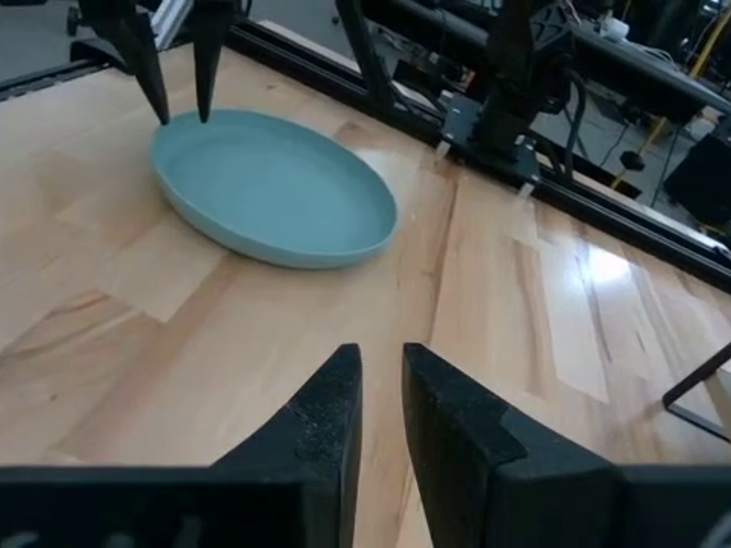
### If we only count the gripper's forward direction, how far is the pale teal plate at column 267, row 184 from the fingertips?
285 mm

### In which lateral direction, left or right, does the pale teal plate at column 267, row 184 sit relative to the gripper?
Left

